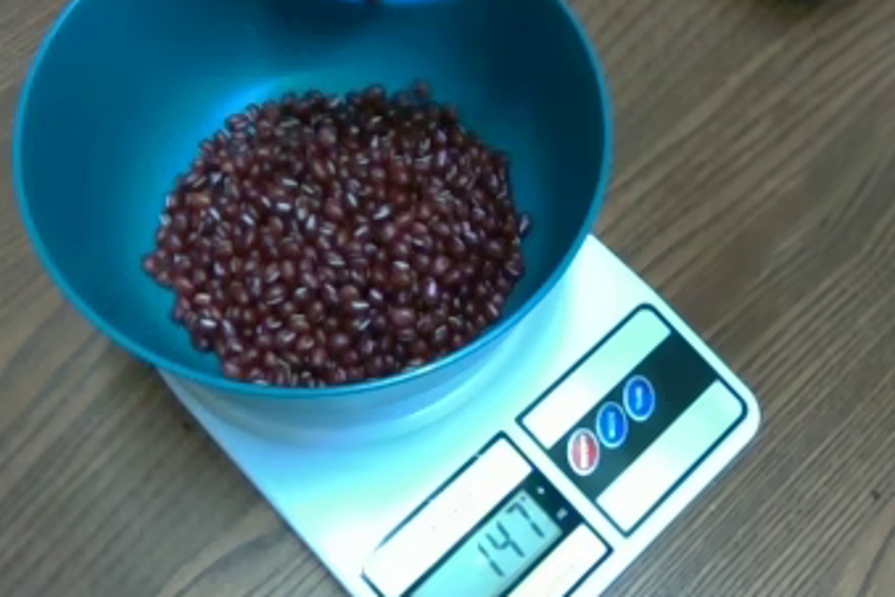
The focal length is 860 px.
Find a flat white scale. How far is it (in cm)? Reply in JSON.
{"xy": [677, 437], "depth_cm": 30.5}
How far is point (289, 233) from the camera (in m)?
0.278
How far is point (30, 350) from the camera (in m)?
0.323
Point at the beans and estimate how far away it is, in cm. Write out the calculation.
Position in the image: (333, 225)
Edges: (173, 290), (511, 177)
Span in the image = √((511 − 173)² + (290 − 177)²) = 356 px
True span ≈ 11.9 cm
Depth = focal length × true span ÷ span in the image = 860 × 11.9 ÷ 356 = 28.7 cm
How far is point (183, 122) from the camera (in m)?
0.297
